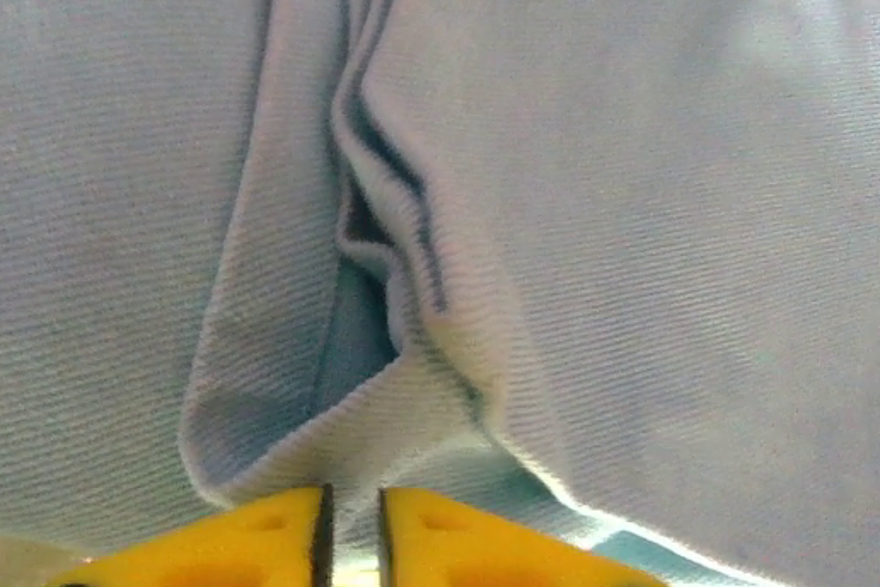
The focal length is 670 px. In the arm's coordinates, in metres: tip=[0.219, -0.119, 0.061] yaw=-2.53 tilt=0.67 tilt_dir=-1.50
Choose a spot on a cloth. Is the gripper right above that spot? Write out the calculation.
Cloth: at (227, 183)
Going straight down, the gripper lands at: (349, 475)
Error right in the picture ≈ -0.016 m
Error up in the picture ≈ 0.044 m
Picture right, in the arm's axes = (cos(yaw), sin(yaw)) = (cos(-2.53), sin(-2.53)) = (-0.819, -0.574)
Picture up, in the arm's axes = (-sin(yaw), cos(yaw)) = (0.574, -0.819)
Move = error right * picture right + error up * picture up = -0.016 * (-0.819, -0.574) + 0.044 * (0.574, -0.819) = (0.038, -0.027) m
Goal = tip + move = (0.219, -0.119) + (0.038, -0.027) = (0.257, -0.146) m
Length of the move = sqrt(0.038^2 + (-0.027)^2) = 0.047 m
Lined up (within 0.02 m)? 0.047 >= 0.02, so no
